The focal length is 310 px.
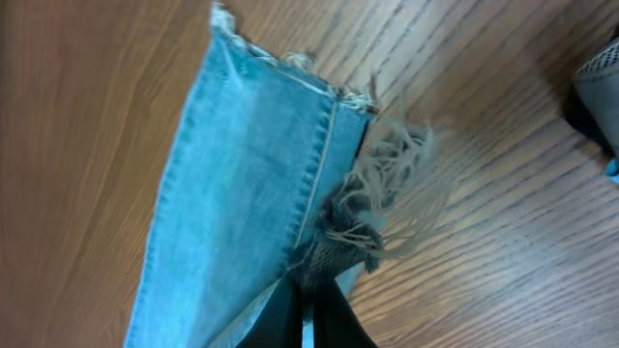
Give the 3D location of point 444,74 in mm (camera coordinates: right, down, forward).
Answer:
(75, -53, 170)

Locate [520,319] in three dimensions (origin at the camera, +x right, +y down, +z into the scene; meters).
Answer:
(0.139, 0.096, 0.202)

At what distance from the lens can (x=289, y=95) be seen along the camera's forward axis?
206 millimetres

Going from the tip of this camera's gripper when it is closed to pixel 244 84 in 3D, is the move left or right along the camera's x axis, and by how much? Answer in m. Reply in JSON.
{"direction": "left", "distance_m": 0.043}

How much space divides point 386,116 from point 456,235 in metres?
0.09

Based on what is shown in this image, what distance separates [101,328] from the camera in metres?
0.45

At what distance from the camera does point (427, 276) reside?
0.714 ft

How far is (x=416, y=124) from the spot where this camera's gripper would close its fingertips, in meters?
0.13

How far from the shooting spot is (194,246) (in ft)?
0.92

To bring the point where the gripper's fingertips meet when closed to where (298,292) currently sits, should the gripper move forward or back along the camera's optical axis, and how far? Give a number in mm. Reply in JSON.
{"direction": "back", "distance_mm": 17}

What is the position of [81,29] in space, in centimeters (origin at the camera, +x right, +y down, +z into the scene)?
(-18.9, -12.0, 26.1)

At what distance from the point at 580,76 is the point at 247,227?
0.22 meters

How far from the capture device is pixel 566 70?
5.88 inches

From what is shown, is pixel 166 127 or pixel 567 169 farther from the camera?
pixel 166 127

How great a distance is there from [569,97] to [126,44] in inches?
11.66

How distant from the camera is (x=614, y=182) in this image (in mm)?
157

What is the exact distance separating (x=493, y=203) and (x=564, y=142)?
0.05 meters

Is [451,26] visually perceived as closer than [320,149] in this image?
Yes

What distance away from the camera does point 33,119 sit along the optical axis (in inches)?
13.05

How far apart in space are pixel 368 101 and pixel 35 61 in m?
0.32

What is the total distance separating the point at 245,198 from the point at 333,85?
10.8 centimetres

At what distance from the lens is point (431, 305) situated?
225 millimetres

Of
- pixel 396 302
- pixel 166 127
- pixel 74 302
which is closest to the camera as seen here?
pixel 396 302

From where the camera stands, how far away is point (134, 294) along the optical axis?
1.242 feet

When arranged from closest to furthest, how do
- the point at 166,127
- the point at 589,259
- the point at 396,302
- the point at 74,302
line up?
1. the point at 589,259
2. the point at 396,302
3. the point at 166,127
4. the point at 74,302

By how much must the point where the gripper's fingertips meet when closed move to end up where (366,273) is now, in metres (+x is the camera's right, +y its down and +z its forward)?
(0.045, 0.041, 0.142)

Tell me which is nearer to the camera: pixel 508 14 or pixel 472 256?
pixel 508 14
